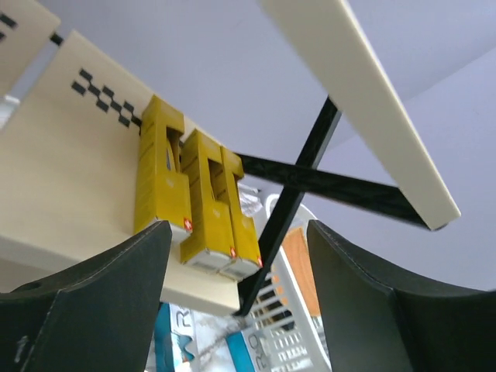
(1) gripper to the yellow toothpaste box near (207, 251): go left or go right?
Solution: left
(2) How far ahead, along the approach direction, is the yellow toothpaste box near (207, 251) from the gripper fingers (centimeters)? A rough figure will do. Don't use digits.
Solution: four centimetres
